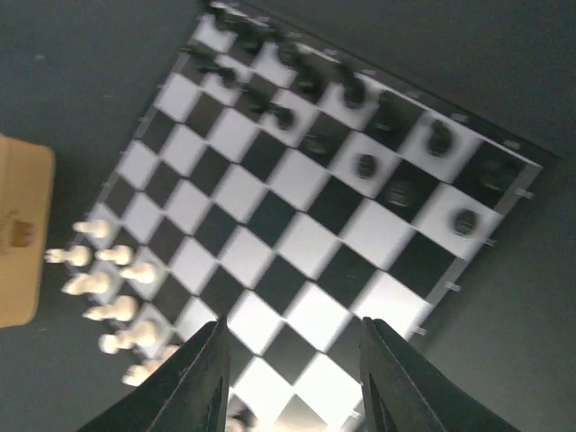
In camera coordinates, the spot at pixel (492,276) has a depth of 0.20 m.
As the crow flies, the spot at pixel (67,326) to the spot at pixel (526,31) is 0.42 m.
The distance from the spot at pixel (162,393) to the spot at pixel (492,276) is 0.20 m.
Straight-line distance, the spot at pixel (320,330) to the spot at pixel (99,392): 0.22 m.
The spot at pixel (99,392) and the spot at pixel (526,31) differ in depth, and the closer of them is the spot at pixel (526,31).
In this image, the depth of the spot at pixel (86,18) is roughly 0.36 m.
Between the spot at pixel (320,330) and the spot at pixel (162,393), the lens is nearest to the spot at pixel (162,393).
